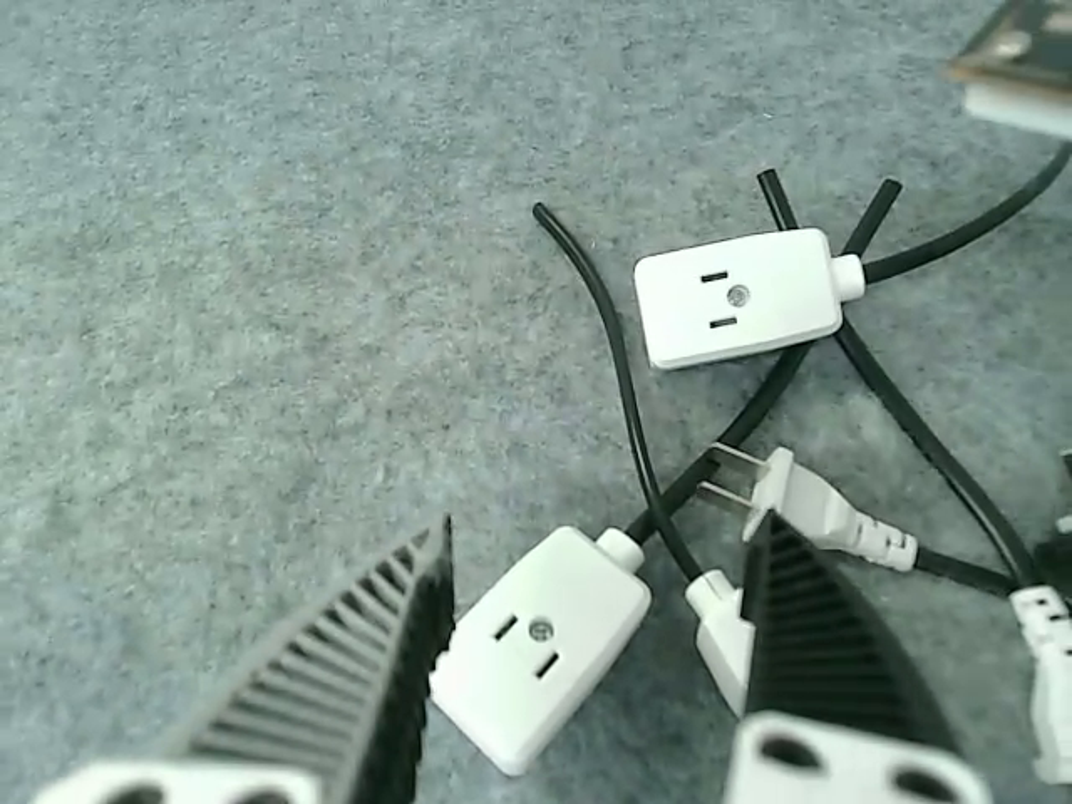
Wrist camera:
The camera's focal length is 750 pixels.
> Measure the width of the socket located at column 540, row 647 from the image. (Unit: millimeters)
31mm.
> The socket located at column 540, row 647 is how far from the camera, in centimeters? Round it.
16cm.
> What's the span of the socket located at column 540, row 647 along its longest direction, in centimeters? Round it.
6cm.
